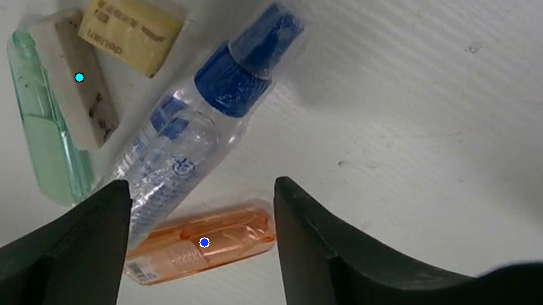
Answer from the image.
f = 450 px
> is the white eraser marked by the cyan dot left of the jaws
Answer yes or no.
yes
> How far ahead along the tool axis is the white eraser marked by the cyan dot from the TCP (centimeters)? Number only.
4.6
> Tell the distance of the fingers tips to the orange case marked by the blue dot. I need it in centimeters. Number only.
7.2
